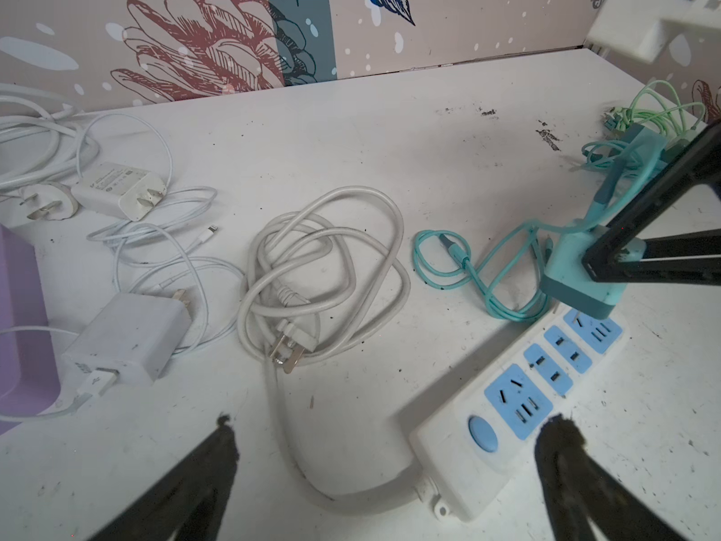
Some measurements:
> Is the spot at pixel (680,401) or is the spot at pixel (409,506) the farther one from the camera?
The spot at pixel (680,401)
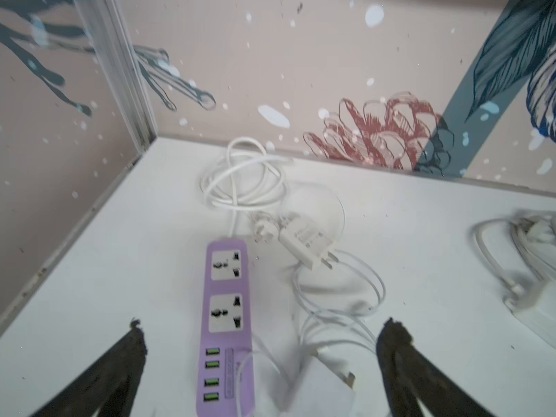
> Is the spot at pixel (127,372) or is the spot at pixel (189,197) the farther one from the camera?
The spot at pixel (189,197)
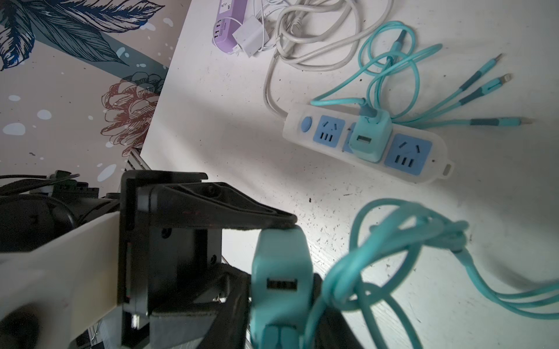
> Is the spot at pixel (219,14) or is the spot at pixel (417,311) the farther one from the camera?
The spot at pixel (219,14)
